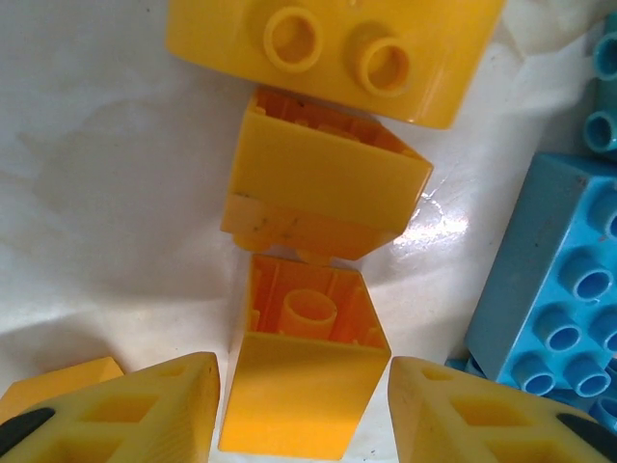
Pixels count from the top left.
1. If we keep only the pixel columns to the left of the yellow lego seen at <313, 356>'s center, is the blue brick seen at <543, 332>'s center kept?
no
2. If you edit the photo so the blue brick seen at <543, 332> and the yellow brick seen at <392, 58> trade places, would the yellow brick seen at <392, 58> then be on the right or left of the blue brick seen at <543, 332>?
right
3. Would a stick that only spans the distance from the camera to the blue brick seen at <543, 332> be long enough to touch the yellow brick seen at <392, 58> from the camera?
yes
